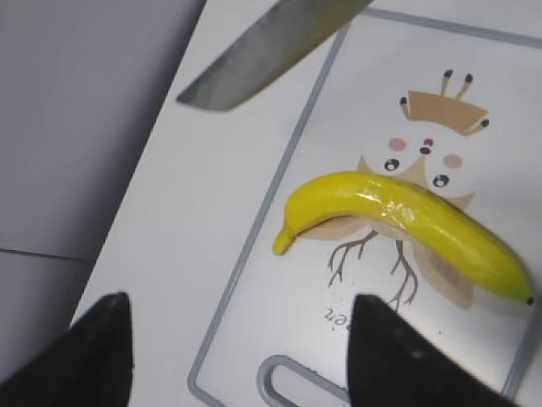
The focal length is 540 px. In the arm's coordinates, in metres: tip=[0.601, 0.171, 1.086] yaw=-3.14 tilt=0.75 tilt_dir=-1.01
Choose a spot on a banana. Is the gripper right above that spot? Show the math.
Banana: at (400, 204)
Where the gripper would land: (424, 337)
Offset right in the image ≈ -0.005 m
Offset up in the image ≈ 0.090 m
Image right, in the arm's axes = (cos(yaw), sin(yaw)) = (cos(-3.14), sin(-3.14)) = (-1.000, -0.002)
Image up, in the arm's axes = (-sin(yaw), cos(yaw)) = (0.002, -1.000)
Move = offset right * image right + offset up * image up = -0.005 * (-1.000, -0.002) + 0.090 * (0.002, -1.000) = (0.005, -0.090) m
Goal = tip + move = (0.601, 0.171) + (0.005, -0.090) = (0.606, 0.081) m
Length of the move = sqrt(0.005^2 + (-0.090)^2) = 0.090 m
Lined up (within 0.02 m)? 0.090 >= 0.02, so no
